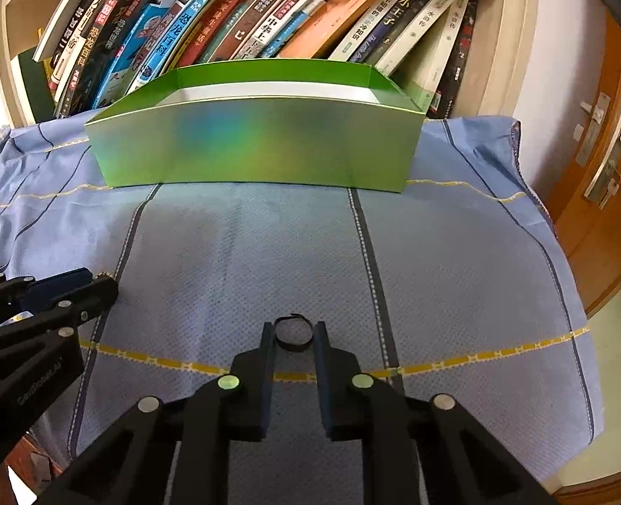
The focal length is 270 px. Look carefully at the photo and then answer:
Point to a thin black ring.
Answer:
(294, 334)

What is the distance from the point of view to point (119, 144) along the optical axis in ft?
0.555

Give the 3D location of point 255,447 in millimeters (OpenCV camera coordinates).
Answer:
(-23, 84, 92)

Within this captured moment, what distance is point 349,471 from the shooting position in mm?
86

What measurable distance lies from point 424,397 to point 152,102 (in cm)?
37.9

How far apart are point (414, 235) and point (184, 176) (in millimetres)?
187

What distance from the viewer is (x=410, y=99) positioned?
17.9cm

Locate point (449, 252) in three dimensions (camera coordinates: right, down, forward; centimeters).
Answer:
(9.9, -0.1, 17.2)

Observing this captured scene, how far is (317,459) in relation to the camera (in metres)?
0.090

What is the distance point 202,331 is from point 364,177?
0.159 metres

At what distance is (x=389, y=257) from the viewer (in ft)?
0.548

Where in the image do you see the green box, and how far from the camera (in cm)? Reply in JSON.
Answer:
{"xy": [256, 149], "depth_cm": 18.4}

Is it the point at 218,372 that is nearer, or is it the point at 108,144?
the point at 218,372

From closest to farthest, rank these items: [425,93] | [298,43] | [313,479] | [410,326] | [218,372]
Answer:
1. [313,479]
2. [218,372]
3. [410,326]
4. [298,43]
5. [425,93]

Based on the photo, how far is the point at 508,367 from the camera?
11.4 centimetres

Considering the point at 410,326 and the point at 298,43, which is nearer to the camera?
the point at 410,326

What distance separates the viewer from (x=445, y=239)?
181mm

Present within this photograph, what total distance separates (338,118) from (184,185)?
0.136 meters

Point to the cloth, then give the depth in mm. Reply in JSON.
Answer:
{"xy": [452, 262], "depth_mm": 166}

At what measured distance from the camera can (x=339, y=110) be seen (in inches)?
6.31
